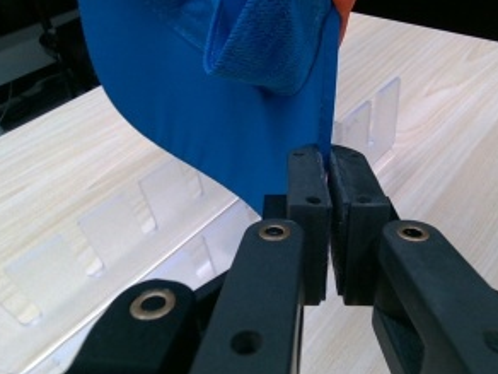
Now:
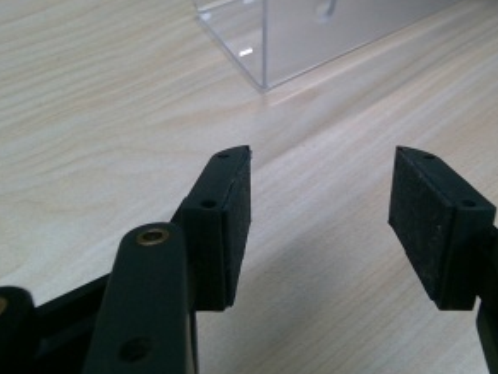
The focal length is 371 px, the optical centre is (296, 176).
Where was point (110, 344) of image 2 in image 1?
on the gripper
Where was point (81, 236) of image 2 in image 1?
out of view
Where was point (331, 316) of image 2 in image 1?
out of view
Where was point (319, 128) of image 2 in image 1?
out of view
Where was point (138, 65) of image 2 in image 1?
out of view
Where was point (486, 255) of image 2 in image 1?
on the gripper
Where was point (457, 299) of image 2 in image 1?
on the gripper
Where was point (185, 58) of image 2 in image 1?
out of view
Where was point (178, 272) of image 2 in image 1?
on the gripper
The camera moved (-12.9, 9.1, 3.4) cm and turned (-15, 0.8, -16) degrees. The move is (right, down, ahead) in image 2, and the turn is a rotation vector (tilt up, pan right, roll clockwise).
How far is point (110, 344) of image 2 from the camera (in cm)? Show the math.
Match in image 1: it moves with the camera, so can't triangulate
Estimated depth ≈ 4.8 cm
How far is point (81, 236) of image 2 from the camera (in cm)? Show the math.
Match in image 1: out of view, so can't triangulate
Estimated depth ≈ 12.6 cm
